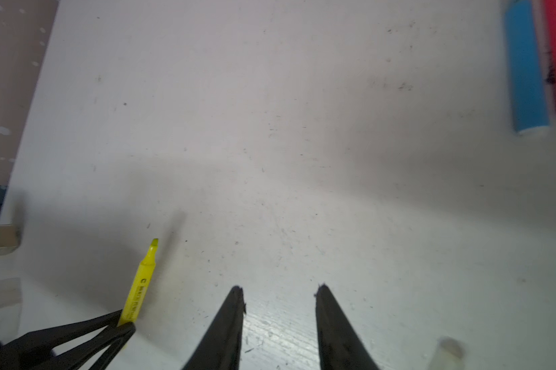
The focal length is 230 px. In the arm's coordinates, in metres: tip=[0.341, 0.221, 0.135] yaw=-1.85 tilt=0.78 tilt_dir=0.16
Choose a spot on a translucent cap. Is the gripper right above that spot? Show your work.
Translucent cap: pixel (448, 351)
Where the gripper would land: (329, 256)
Offset right in the image ≈ 0.083 m
Offset up in the image ≈ -0.057 m
Image right, in the arm's axes = (cos(yaw), sin(yaw)) = (cos(-1.85), sin(-1.85)) = (-0.276, -0.961)
Image up, in the arm's axes = (-sin(yaw), cos(yaw)) = (0.961, -0.276)
Move = offset right × image right + offset up × image up = 0.083 × (-0.276, -0.961) + (-0.057) × (0.961, -0.276) = (-0.078, -0.064) m
Target = tip + move = (0.341, 0.221) + (-0.078, -0.064) = (0.263, 0.157) m
Length of the move = √((-0.078)² + (-0.064)²) = 0.101 m
Lined up (within 0.02 m)? 0.101 ≥ 0.02, so no
